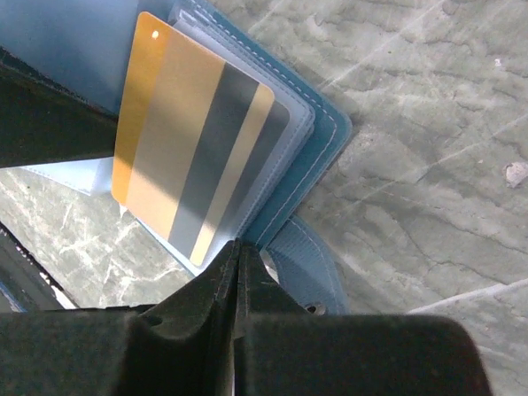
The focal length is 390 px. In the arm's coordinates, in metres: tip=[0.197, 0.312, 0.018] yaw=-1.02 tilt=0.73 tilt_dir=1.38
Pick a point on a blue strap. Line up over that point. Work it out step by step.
Blue strap: at (298, 251)
Spot straight below the gripper: (250, 242)
Offset right in the picture ≈ 0.022 m
Offset up in the picture ≈ 0.004 m
Picture right, in the arm's axes = (cos(yaw), sin(yaw)) = (cos(-1.02), sin(-1.02)) = (0.523, -0.852)
Picture up, in the arm's axes = (-sin(yaw), cos(yaw)) = (0.852, 0.523)
Move = offset right × picture right + offset up × picture up = 0.022 × (0.523, -0.852) + 0.004 × (0.852, 0.523) = (0.015, -0.017) m
Target = tip + move = (0.197, 0.312) + (0.015, -0.017) = (0.212, 0.295) m
Distance to move = √(0.015² + (-0.017)²) = 0.023 m
Already lined up (within 0.02 m)? 0.023 ≥ 0.02, so no
